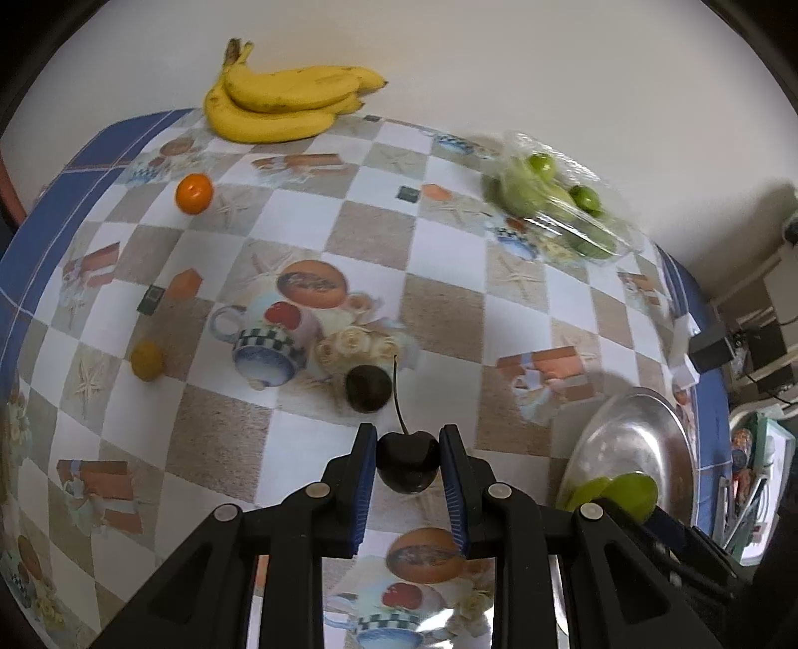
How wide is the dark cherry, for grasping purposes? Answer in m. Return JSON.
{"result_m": 0.028}

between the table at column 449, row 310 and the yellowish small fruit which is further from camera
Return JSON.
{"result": "table"}

